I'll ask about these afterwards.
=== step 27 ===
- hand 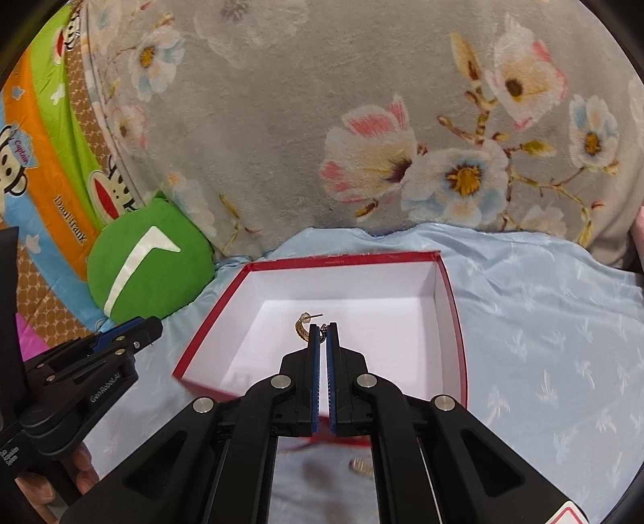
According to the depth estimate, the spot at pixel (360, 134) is 35.4 cm from the camera.
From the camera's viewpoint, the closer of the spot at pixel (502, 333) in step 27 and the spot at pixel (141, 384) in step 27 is the spot at pixel (502, 333) in step 27.
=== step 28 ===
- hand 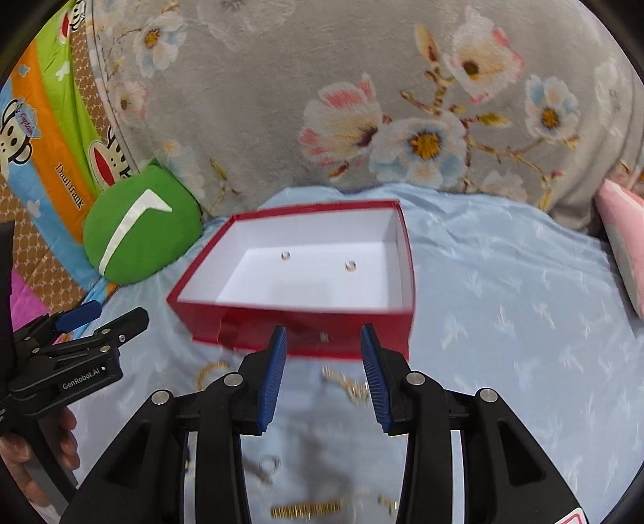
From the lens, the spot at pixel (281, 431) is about 23.1 cm away.
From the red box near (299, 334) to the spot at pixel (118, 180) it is 71.3 cm.
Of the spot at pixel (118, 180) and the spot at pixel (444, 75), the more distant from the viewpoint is the spot at pixel (118, 180).
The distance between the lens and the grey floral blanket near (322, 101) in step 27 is 32.1 cm.
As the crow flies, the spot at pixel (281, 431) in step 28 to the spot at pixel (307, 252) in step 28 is 33.1 cm.
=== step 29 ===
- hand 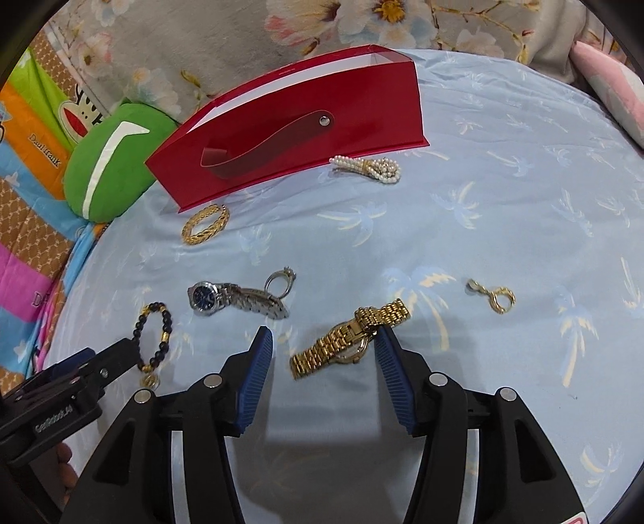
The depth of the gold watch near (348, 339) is 12.4 cm.
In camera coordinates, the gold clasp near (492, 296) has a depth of 11.4 cm.
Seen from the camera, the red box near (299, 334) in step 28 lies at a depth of 27.9 cm.
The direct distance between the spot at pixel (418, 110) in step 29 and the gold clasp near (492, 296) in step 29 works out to 18.4 cm.
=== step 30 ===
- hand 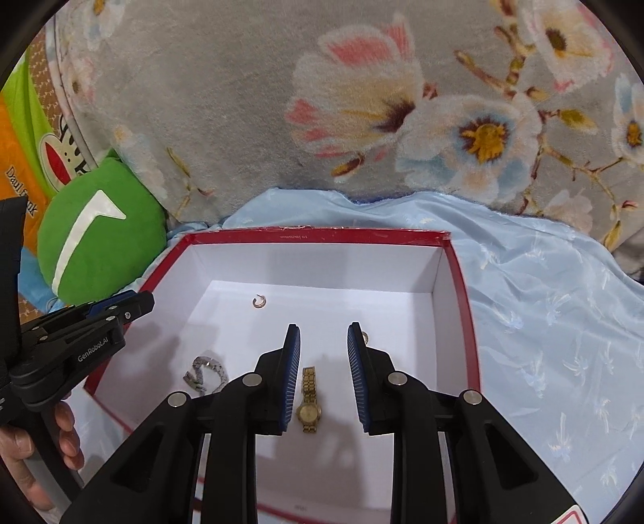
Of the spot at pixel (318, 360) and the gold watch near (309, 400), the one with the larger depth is the spot at pixel (318, 360).
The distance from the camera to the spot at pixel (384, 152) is 30.0 cm.
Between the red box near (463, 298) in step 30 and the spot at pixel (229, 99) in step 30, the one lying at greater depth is the spot at pixel (229, 99) in step 30.
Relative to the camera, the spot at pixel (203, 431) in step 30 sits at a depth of 6.3 cm.
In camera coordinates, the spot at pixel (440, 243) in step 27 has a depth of 40.7 cm.
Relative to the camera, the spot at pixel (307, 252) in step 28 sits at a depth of 48.3 cm.
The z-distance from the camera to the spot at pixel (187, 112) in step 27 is 35.2 cm.
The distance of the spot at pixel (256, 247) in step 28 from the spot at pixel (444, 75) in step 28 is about 51.9 cm.
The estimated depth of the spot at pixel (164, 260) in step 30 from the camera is 26.9 cm.
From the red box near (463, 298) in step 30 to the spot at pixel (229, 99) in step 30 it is 35.8 cm.
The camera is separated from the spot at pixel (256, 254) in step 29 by 19.0 cm.
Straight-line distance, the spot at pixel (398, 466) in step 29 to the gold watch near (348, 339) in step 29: 7.0 cm.
